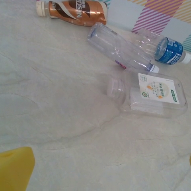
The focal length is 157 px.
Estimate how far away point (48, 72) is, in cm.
31.1
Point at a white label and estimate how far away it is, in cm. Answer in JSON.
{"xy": [152, 96], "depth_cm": 30.2}
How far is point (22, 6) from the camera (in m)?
0.372
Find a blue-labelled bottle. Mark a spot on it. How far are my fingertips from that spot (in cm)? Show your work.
Where the fingertips would meet: pixel (112, 155), depth ≈ 9.3 cm
Blue-labelled bottle: pixel (169, 51), depth ≈ 39.1 cm
Forward = object depth - fingertip depth = 39.1 - 9.3 = 29.8 cm
Right of the fingertips ≈ 14.7 cm
Down from the fingertips ≈ -14.7 cm
Distance = √(forward² + right² + down²) = √(29.8² + 14.7² + (-14.7)²) = 36.3 cm
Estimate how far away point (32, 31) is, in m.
0.347
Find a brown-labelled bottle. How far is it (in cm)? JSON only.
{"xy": [75, 12], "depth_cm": 36.0}
